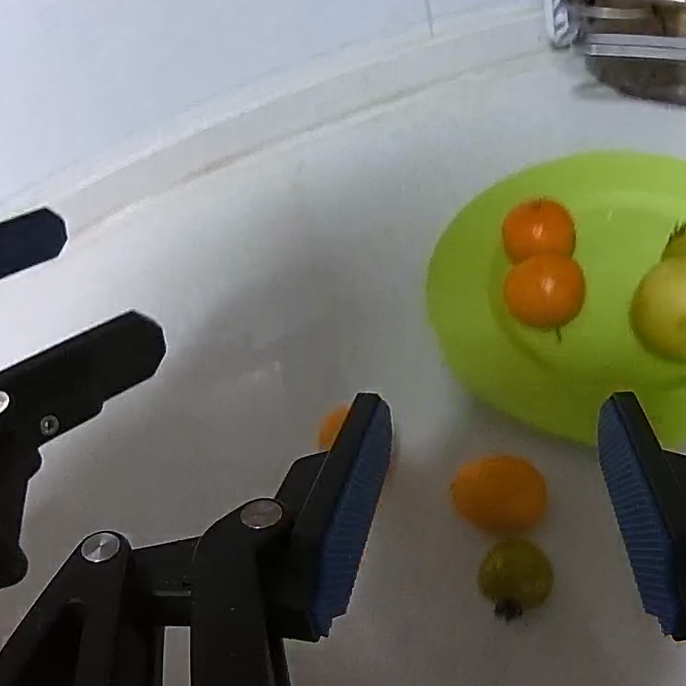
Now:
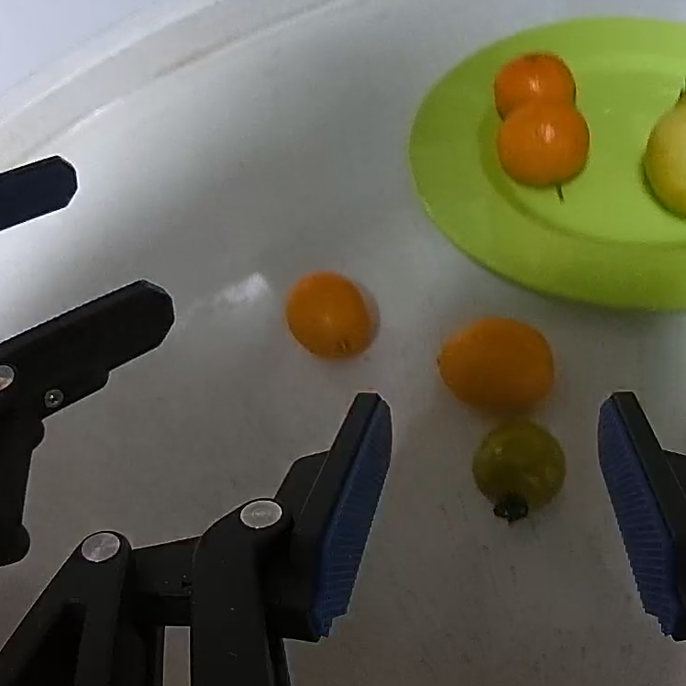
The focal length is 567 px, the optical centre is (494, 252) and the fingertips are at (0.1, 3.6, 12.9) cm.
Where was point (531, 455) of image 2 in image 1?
[525, 568]
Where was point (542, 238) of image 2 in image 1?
[541, 376]
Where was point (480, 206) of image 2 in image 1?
[486, 343]
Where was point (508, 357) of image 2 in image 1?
[508, 487]
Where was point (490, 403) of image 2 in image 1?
[492, 525]
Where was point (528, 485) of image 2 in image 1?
[523, 592]
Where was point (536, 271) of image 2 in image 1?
[534, 408]
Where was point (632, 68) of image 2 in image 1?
[628, 205]
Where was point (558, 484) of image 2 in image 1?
[547, 592]
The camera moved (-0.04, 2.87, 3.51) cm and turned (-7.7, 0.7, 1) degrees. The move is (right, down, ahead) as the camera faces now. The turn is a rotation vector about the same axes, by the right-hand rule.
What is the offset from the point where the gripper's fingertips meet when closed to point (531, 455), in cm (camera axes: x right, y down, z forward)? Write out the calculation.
Match in image 1: (525, 568)
Lens distortion: too large to triangulate
Estimated depth ~ 16.0 cm
Right of the camera ~ 1.1 cm
Down from the camera ~ 6.0 cm
Offset = (right, down, depth) - fingertips = (1.1, 6.0, 16.0) - (0.1, 3.6, 12.9) = (1.0, 2.4, 3.1) cm
Would the fingertips close on that exact spot? no
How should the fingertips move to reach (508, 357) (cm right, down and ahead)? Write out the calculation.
Match in image 1: (508, 487)
Lens distortion: too large to triangulate
Estimated depth ~ 17.9 cm
Right of the camera = (x - centre x) * depth / focal length = (508 - 494) * 17.9 / 567 = 0.4 cm
Down from the camera = (y - centre y) * depth / focal length = (357 - 252) * 17.9 / 567 = 3.3 cm
Offset = (right, down, depth) - fingertips = (0.4, 3.3, 17.9) - (0.1, 3.6, 12.9) = (0.3, -0.3, 5.0) cm
Would the fingertips close on that exact spot? no
